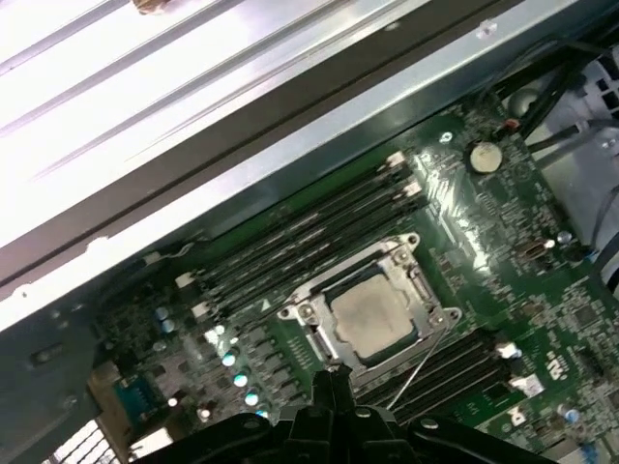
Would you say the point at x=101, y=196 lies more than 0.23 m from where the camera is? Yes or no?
no
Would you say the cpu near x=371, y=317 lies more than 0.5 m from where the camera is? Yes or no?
no
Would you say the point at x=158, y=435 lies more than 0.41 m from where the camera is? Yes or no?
no
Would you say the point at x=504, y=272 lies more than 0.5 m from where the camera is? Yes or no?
no
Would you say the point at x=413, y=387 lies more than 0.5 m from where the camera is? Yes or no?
no
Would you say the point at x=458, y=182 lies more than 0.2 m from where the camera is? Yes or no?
yes
